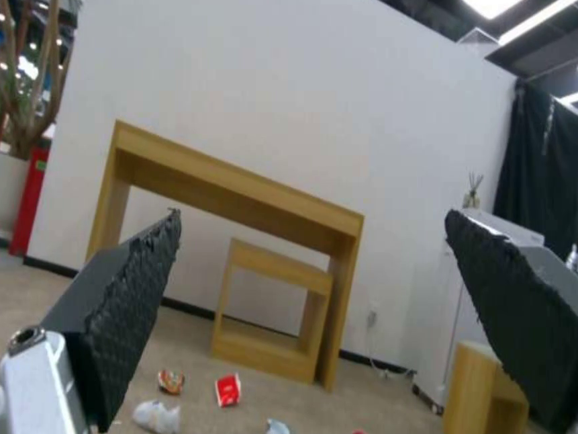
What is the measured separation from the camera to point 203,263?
2.131m

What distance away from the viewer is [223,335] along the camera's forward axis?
5.404 feet

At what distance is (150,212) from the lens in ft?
6.787

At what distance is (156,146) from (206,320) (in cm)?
94.0

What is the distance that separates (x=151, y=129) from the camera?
6.737 ft

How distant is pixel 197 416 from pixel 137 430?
0.713ft

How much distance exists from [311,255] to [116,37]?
1.639 m

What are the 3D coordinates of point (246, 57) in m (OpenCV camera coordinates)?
(-0.292, -0.799, 2.162)

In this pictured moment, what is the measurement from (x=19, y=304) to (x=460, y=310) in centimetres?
229.6

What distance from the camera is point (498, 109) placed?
2.545 m

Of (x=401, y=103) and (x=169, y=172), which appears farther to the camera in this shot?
(x=401, y=103)

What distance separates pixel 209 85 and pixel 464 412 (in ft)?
6.666

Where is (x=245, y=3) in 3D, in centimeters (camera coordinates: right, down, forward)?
(-29.5, -107.0, 215.8)

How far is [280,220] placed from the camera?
184.5cm

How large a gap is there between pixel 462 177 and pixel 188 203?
6.680ft

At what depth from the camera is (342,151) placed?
90.38 inches

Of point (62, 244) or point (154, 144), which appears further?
point (62, 244)

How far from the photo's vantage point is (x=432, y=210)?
244.5cm

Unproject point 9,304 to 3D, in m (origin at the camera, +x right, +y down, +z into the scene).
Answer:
(-1.238, 0.291, 1.402)

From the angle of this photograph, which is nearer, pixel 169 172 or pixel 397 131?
pixel 169 172

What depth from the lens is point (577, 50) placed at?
186.83 inches
